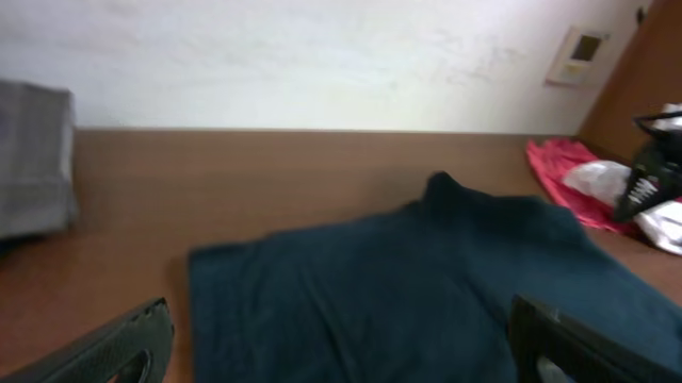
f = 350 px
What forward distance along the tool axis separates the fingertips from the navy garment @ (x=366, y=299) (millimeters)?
178 millimeters or so.
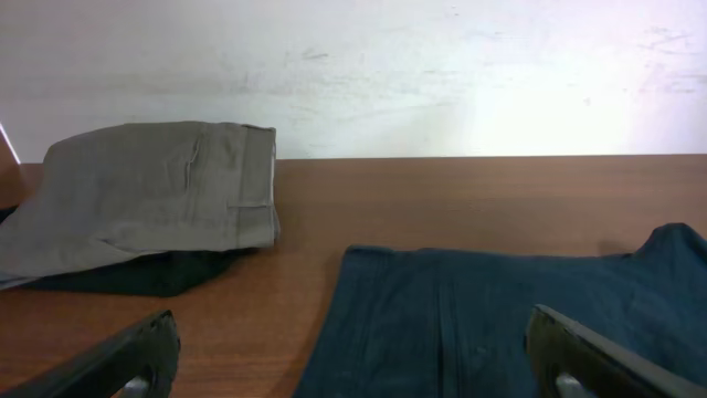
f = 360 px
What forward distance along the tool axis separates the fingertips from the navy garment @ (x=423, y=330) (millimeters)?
157 millimeters or so.
